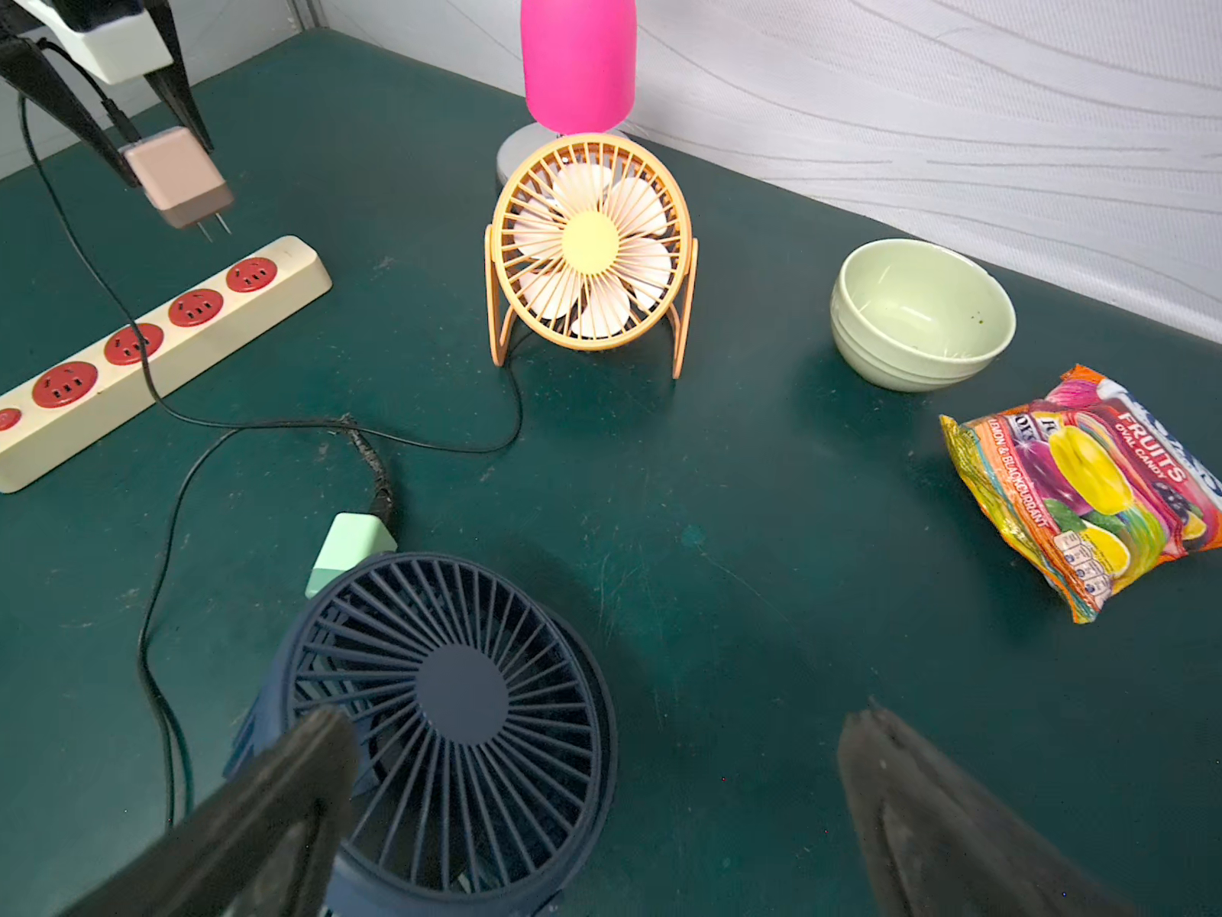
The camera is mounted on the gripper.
<question>Across, is the pink plug adapter seen at (152, 154) bigger than 8.8 centimeters? True or false?</question>
<answer>False.</answer>
<question>dist the orange desk fan seen at (589, 240) to the pink plug adapter seen at (152, 154)?</question>
<answer>26.5 centimeters.</answer>
